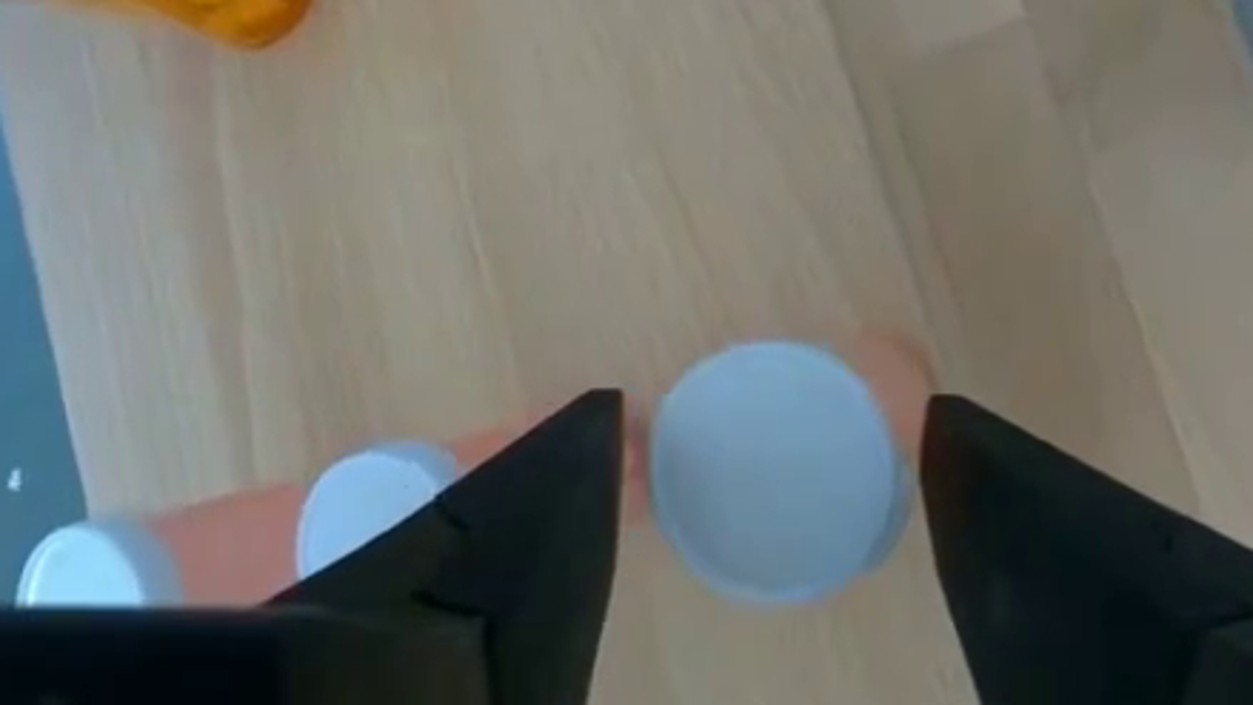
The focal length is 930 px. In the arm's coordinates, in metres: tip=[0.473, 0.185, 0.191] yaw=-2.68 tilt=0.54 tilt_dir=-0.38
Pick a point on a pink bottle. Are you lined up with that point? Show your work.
Pink bottle: at (772, 472)
Going straight down, the gripper lands at: (779, 437)
Error right in the image ~ 0.004 m
Error up in the image ~ -0.002 m
Image right, in the arm's axes = (cos(yaw), sin(yaw)) = (cos(-2.68), sin(-2.68)) = (-0.895, -0.445)
Image up, in the arm's axes = (-sin(yaw), cos(yaw)) = (0.445, -0.895)
Move = error right * image right + error up * image up = 0.004 * (-0.895, -0.445) + (-0.002) * (0.445, -0.895) = (-0.004, 0.000) m
New position = tip + move = (0.473, 0.185) + (-0.004, 0.000) = (0.469, 0.185) m
Distance to move = sqrt((-0.004)**2 + 0.000**2) = 0.004 m
Lined up (within 0.02 m)? 0.004 < 0.02, so yes
